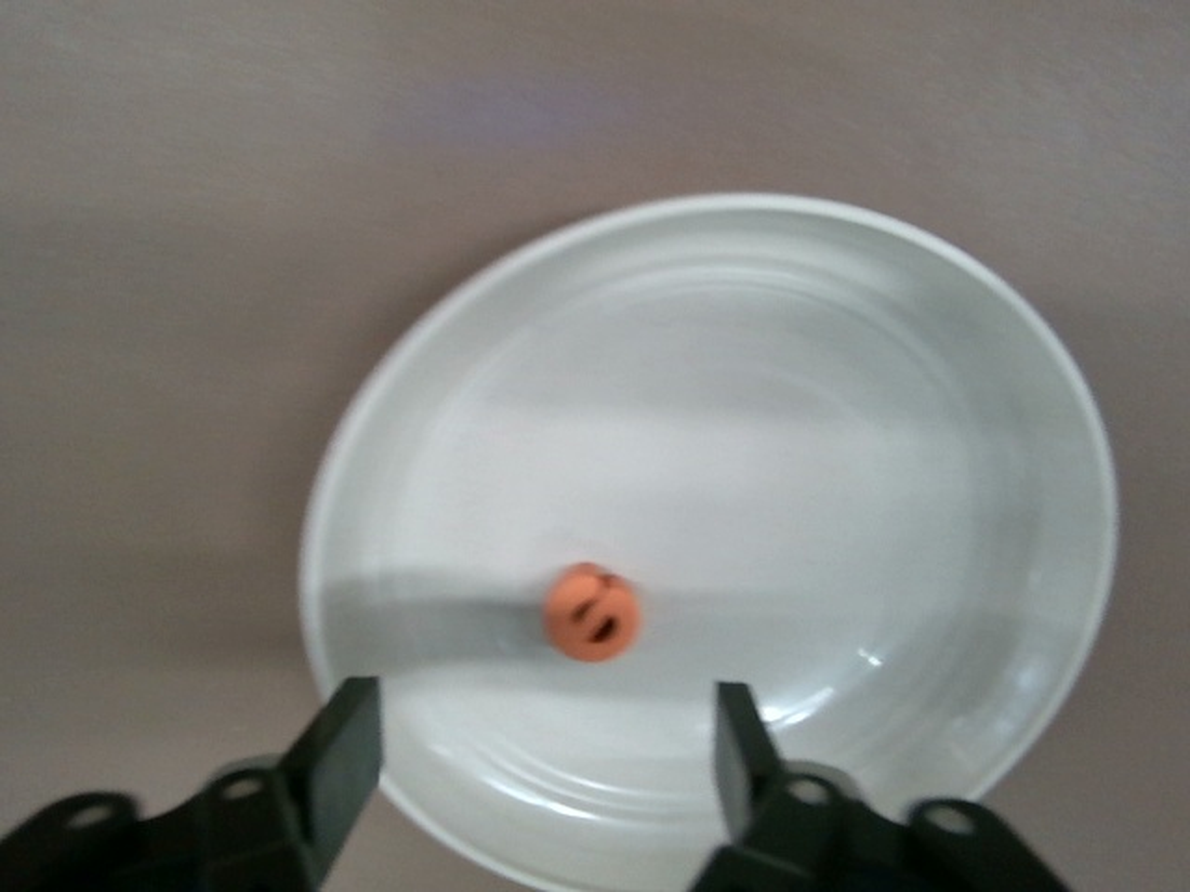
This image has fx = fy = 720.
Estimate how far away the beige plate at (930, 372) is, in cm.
16.7
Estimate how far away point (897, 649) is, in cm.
20.5
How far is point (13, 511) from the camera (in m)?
0.182
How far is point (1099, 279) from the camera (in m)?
0.179
